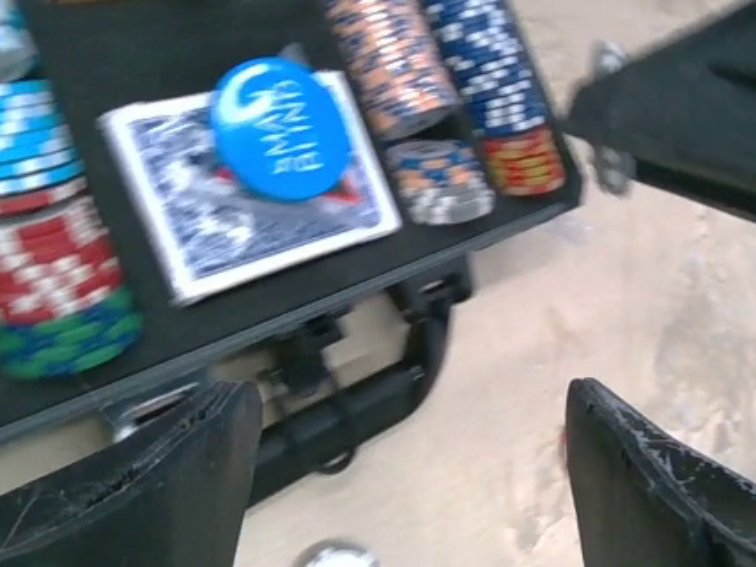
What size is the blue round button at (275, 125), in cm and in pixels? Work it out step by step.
Real span ≈ 5.0 cm
Opposite edges: (244, 63), (312, 197)
Span in the image = √((312 − 244)² + (197 − 63)²) = 150 px
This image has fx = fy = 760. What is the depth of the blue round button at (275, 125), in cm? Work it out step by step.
Distance from the camera = focal length × real span / span in the image = 760 × 5.0 / 150 = 25.3 cm
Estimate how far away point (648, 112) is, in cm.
17.7
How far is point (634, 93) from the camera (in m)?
0.178
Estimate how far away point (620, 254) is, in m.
0.457
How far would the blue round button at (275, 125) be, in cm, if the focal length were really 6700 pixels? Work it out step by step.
Distance from the camera = focal length × real span / span in the image = 6700 × 5.0 / 150 = 223.3 cm
